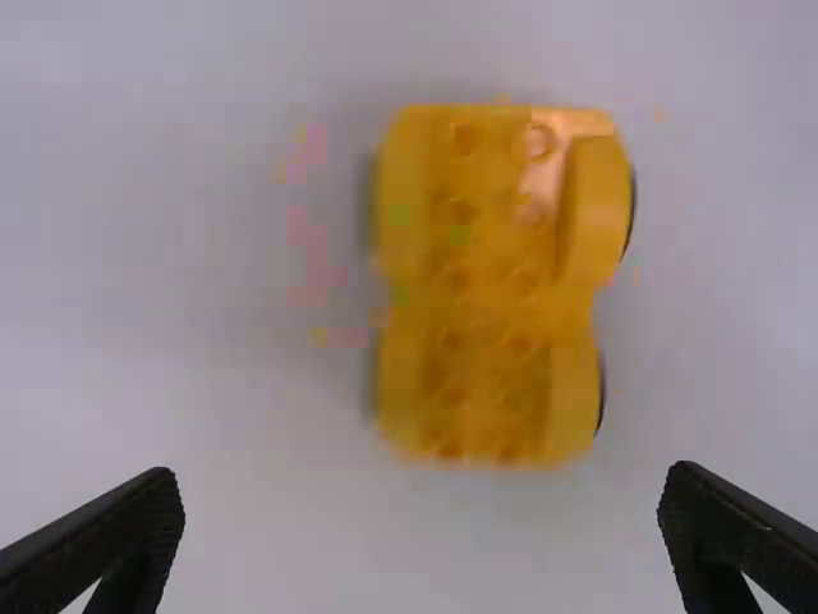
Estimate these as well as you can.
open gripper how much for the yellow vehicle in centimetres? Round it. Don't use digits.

Five centimetres.

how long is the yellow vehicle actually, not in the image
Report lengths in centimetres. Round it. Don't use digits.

Nine centimetres.

